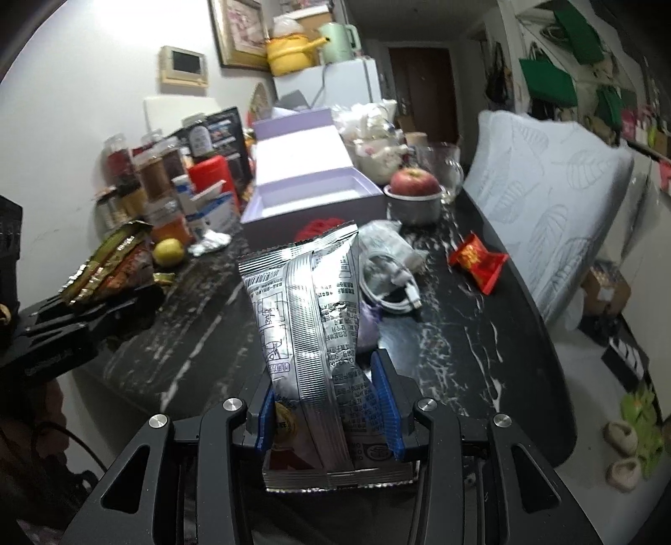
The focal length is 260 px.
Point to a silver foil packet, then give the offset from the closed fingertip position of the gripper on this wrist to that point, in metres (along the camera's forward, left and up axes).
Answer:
(310, 319), offset (-0.030, 0.008, 0.024)

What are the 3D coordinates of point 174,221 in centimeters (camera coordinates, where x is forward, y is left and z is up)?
(43.2, 30.7, 12.7)

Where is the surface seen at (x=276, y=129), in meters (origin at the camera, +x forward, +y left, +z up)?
(0.625, 0.150, 0.443)

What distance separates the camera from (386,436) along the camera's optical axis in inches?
3.04

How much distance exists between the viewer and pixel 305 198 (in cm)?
56.5

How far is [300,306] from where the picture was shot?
4.05 inches

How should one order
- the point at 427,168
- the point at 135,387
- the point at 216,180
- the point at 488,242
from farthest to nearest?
the point at 216,180 → the point at 427,168 → the point at 488,242 → the point at 135,387

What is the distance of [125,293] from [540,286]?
521 mm

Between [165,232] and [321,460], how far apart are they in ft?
1.64

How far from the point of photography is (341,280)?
0.11 metres

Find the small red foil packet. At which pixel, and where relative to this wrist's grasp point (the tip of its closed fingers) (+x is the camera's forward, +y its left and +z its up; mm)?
(478, 260), offset (124, -164, 65)

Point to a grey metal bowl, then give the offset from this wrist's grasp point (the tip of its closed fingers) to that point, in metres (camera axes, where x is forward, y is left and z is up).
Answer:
(414, 209), offset (0.224, -0.122, 0.148)

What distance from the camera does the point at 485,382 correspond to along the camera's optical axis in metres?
0.17

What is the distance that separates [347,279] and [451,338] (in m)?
0.16

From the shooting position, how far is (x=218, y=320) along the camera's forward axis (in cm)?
28.8

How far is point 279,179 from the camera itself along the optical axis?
539mm

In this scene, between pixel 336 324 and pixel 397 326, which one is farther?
pixel 397 326

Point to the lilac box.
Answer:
(310, 201)

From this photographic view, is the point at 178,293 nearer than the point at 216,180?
Yes

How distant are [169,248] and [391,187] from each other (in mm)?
398

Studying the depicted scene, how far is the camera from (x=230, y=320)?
0.28 meters
